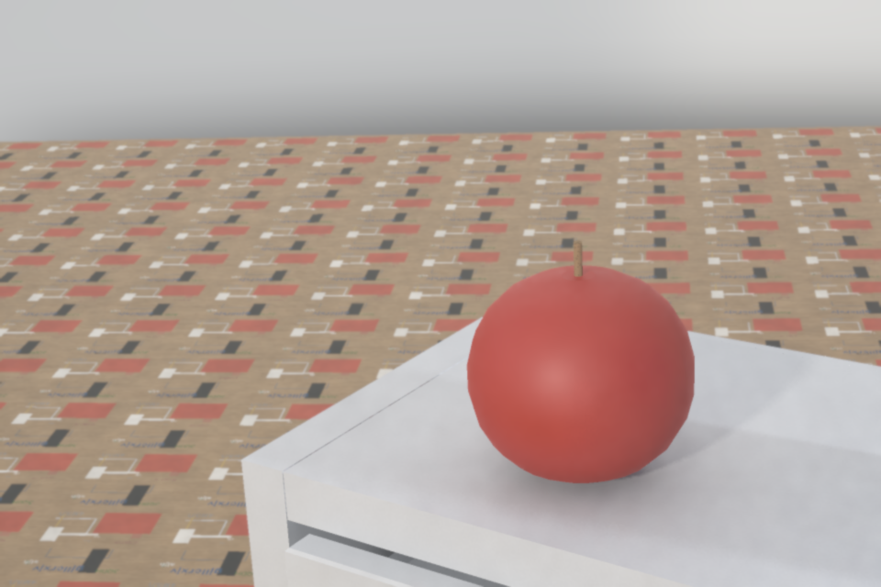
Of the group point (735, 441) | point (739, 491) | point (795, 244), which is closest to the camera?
point (739, 491)

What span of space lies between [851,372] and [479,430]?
0.132 metres

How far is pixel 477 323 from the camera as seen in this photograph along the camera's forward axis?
60.5 centimetres

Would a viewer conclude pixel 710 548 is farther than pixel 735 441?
No

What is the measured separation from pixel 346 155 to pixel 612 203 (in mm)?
976

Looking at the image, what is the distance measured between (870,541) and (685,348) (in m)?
0.074

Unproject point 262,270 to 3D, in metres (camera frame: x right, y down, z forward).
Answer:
(-0.436, -0.057, 3.915)

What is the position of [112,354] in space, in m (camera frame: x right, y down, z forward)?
(-0.705, 0.131, 3.440)

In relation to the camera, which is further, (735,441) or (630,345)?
(735,441)

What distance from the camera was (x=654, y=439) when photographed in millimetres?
456

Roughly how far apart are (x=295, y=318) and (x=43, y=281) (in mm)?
732

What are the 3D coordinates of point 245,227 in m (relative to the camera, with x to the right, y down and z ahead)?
(-0.517, -0.174, 4.245)

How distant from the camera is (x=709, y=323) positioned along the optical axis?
11.268 feet

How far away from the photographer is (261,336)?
3.497m

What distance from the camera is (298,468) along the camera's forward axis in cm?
49.8

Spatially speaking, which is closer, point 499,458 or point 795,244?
point 499,458

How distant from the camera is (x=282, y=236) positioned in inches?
163.84

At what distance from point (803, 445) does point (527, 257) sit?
3413 millimetres

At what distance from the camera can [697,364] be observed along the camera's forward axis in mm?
559

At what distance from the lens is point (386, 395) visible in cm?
54.6

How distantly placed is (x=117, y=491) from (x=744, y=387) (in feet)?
7.889

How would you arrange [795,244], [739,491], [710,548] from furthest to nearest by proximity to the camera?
1. [795,244]
2. [739,491]
3. [710,548]

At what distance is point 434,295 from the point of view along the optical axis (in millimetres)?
3682
